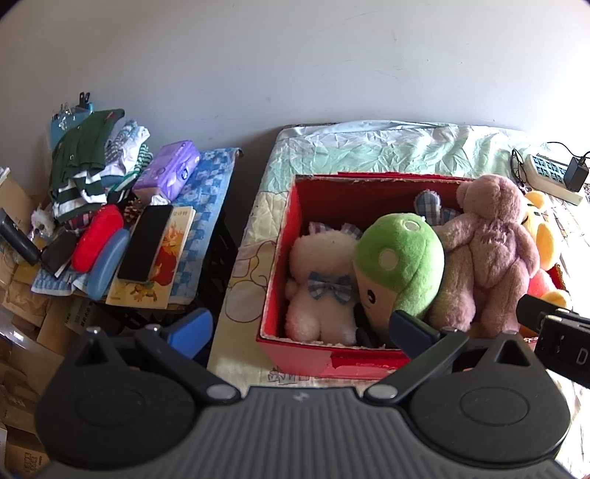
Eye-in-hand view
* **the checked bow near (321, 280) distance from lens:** 24.2 centimeters
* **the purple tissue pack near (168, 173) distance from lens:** 49.7 centimeters
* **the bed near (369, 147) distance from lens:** 52.9 centimeters
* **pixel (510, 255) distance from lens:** 17.8 centimeters
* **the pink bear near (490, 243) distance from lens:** 18.5 centimeters
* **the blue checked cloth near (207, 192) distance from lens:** 51.6 centimeters
